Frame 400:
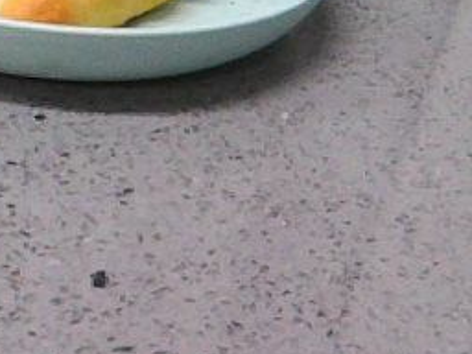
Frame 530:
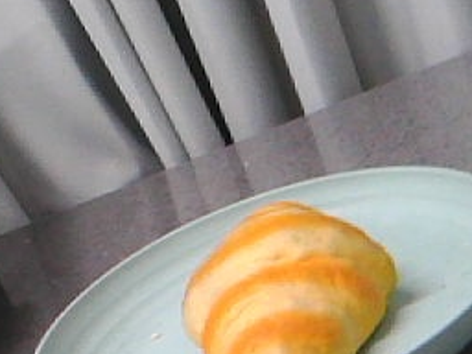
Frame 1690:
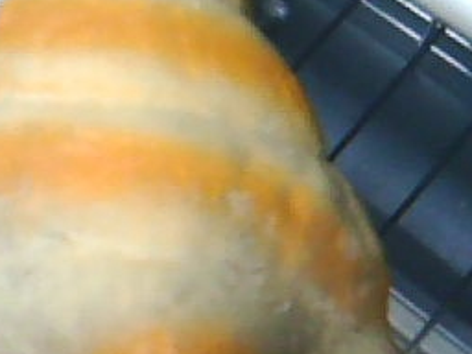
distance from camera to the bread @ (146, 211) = 11 cm
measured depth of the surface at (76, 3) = 13 cm
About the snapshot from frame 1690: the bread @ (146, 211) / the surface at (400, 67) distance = 21 cm
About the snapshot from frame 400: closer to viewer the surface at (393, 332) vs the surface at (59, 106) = The surface at (393, 332)
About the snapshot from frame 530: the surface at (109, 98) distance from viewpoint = 69 cm
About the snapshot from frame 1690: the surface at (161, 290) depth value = 10 cm
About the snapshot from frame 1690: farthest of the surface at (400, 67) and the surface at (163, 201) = The surface at (400, 67)
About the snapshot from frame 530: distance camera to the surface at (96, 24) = 66 cm
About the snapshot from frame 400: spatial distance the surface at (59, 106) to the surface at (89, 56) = 2 cm
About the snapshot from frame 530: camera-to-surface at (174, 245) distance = 45 cm
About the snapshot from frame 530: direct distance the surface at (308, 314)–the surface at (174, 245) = 15 cm
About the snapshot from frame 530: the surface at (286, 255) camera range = 33 cm
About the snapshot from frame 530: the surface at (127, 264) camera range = 44 cm
